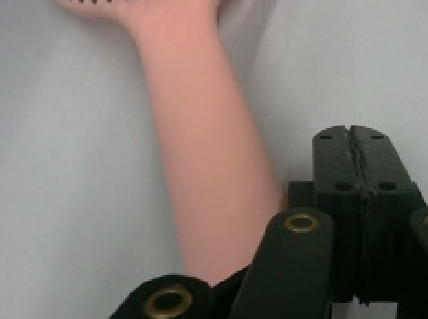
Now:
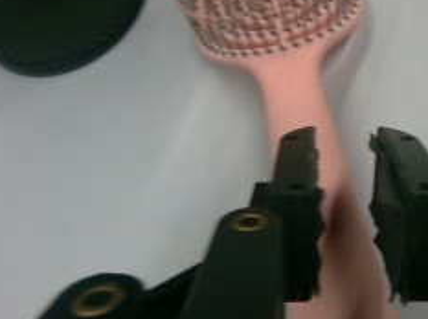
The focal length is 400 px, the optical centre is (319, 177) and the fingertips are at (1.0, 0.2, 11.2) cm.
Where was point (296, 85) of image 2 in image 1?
[185, 40]
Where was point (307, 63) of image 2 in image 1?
[198, 8]
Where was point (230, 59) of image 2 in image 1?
[91, 7]
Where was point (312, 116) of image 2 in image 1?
[210, 83]
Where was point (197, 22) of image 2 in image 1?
out of view
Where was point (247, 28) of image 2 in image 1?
out of view
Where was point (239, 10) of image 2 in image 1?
out of view
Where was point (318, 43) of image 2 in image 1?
out of view
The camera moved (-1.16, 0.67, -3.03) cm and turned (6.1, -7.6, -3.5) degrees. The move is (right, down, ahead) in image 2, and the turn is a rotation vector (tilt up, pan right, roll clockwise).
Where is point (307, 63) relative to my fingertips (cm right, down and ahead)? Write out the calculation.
Match in image 1: (198, 8)
Lens distortion: small
Without the rotation = (198, 8) rotated by (-6.1, 7.6, 3.5) degrees = (266, 55)
Shift in x = 266 − 307 = -41 px
Pixels from centre = 266 − 319 = -53 px
Depth = (focal length × move right − pixels from centre × move ahead) / shift = (400 × (-1.16) − (-53) × (-3.03)) / (-41) = (-464 − 160.59) / (-41) = -624.59 / (-41) = 15.2 cm
Right of the camera = (x − centre x) × depth / focal length = (307 − 319) × 15.2 / 400 = -0.5 cm
Down from the camera = (y − centre y) × depth / focal length = (63 − 177) × 15.2 / 400 = -4.3 cm
Offset = (right, down, depth) − fingertips = (-0.5, -4.3, 15.2) − (1.0, 0.2, 11.2) = (-1.5, -4.5, 4.0) cm
Would the fingertips close on that exact spot? no
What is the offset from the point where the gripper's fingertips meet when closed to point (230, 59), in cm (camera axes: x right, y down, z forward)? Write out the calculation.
Match in image 1: (91, 7)
Lens distortion: small
Without the rotation = (91, 7) rotated by (-6.1, 7.6, 3.5) degrees = (172, 53)
Shift in x = 172 − 230 = -58 px
Pixels from centre = 172 − 319 = -147 px
Depth = (focal length × move right − pixels from centre × move ahead) / shift = (400 × (-1.16) − (-147) × (-3.03)) / (-58) = (-464 − 445.41) / (-58) = -909.41 / (-58) = 15.7 cm
Right of the camera = (x − centre x) × depth / focal length = (230 − 319) × 15.7 / 400 = -3.5 cm
Down from the camera = (y − centre y) × depth / focal length = (59 − 177) × 15.7 / 400 = -4.6 cm
Offset = (right, down, depth) − fingertips = (-3.5, -4.6, 15.7) − (1.0, 0.2, 11.2) = (-4.5, -4.8, 4.5) cm
Would the fingertips close on that exact spot? no
